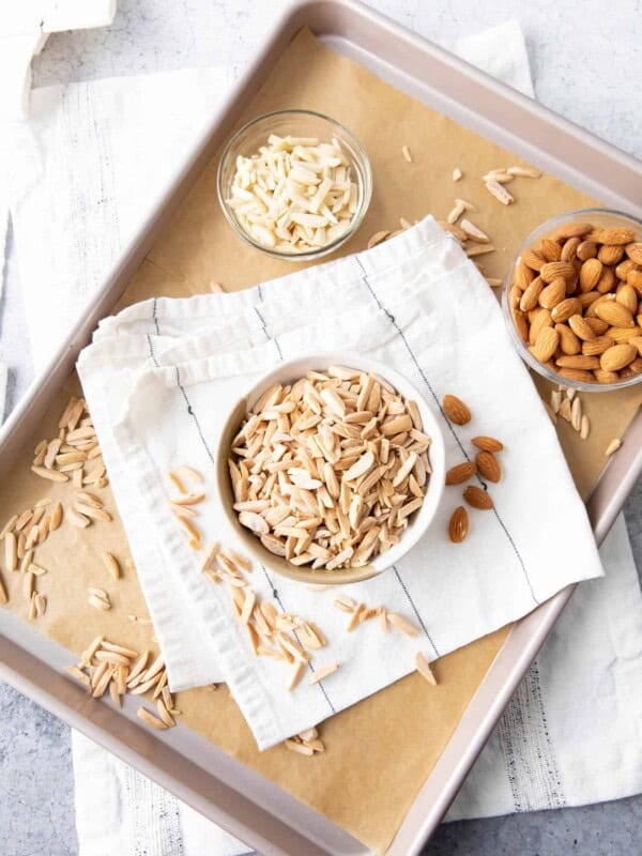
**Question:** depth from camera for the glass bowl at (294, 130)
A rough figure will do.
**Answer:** 0.90 m, roughly.

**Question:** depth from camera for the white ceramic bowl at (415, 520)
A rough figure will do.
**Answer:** 0.81 m, roughly.

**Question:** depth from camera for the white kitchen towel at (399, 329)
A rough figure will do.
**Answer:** 0.86 m, roughly.

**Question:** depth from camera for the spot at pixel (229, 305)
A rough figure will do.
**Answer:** 0.87 m, roughly.

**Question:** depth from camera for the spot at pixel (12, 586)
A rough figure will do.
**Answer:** 0.86 m, roughly.

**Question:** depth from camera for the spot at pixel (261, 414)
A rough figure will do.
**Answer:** 0.82 m, roughly.

